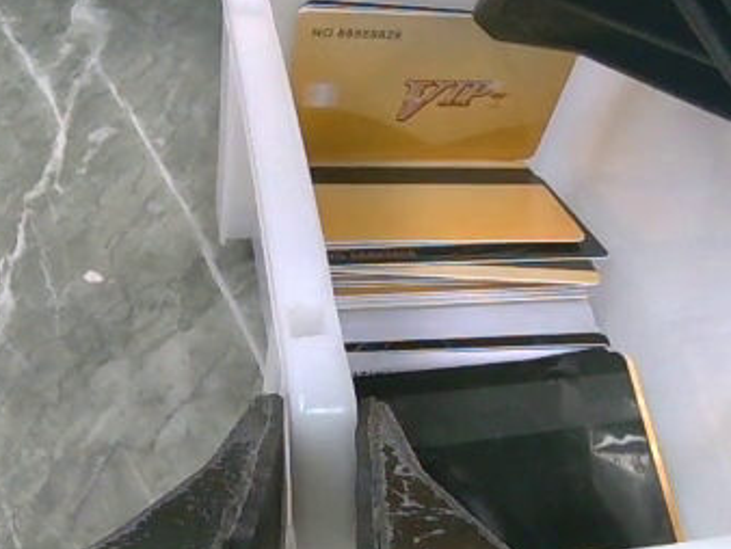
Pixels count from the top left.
Q: Depth estimate for pixel (383, 448), please. Report lengths in inches. Reply in plain English.
A: The z-distance from the camera to pixel (383, 448) is 4.6 inches.
Q: Determine whether pixel (61, 487) or pixel (208, 206) is closer to the camera. Reply in plain English.
A: Between pixel (61, 487) and pixel (208, 206), the one more in the foreground is pixel (61, 487).
Q: Give me the depth of pixel (608, 37). Report lengths in inches. Reply in plain English.
A: Pixel (608, 37) sits 7.6 inches from the camera.
Q: Of pixel (230, 193) and pixel (695, 65), which is a longer way from the camera? Reply in plain English.
A: When pixel (230, 193) and pixel (695, 65) are compared by camera distance, the farther is pixel (230, 193).
Q: Pixel (608, 37) and pixel (695, 65): distance, in inches? Reply in plain English.
A: Pixel (695, 65) lies at a distance from pixel (608, 37) of about 0.8 inches.
